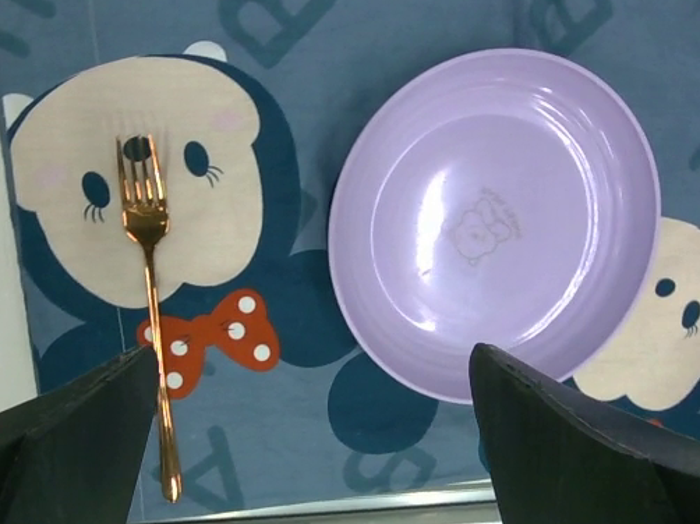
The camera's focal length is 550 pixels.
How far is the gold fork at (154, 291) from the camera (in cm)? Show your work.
Real span ≈ 20.8 cm
Edges: (135, 137), (180, 494)
Span in pixels = √((180 - 135)² + (494 - 137)²) = 360 px
Depth = focal length × real span / span in pixels = 550 × 20.8 / 360 = 31.8 cm
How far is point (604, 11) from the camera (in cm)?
31.7
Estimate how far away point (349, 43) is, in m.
0.297
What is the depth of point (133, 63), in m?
0.281
